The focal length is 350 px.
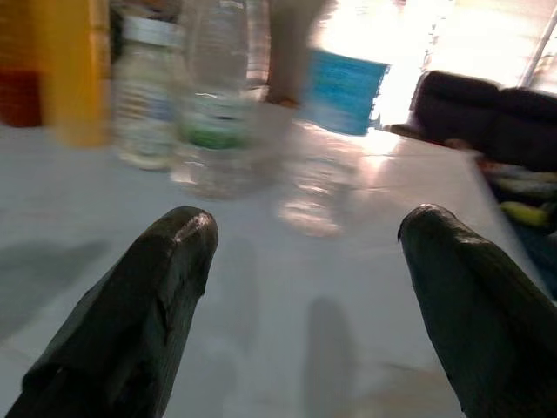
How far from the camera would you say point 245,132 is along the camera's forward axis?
10.97 inches

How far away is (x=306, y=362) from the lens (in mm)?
169

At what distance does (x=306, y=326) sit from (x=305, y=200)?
0.132 m

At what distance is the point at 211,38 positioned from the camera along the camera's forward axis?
0.815 feet

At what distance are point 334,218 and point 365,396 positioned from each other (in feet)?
0.528

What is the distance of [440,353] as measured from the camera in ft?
0.261

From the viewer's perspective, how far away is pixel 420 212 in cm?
9.5

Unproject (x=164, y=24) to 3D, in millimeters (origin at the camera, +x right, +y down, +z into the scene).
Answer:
(-93, -149, 289)

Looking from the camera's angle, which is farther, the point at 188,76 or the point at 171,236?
the point at 188,76

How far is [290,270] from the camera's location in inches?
9.11

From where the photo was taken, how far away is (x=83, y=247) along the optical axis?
0.219 meters

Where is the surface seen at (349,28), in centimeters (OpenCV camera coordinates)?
(4.4, -11.0, 21.8)

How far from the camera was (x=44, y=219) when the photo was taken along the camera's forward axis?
24.0cm

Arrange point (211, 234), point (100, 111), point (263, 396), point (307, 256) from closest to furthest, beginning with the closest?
point (211, 234) → point (263, 396) → point (307, 256) → point (100, 111)

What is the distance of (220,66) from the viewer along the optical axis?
0.830 feet

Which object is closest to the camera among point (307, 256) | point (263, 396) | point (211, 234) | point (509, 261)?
point (509, 261)

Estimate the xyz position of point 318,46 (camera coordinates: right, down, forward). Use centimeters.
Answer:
(2.5, -10.1, 22.5)

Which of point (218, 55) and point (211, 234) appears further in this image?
point (218, 55)

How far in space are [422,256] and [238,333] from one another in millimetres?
118

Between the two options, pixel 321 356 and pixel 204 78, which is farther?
pixel 204 78

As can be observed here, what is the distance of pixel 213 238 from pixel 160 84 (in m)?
0.248

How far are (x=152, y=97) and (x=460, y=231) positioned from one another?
28.8cm

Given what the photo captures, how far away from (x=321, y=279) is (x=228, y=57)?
6.59 inches
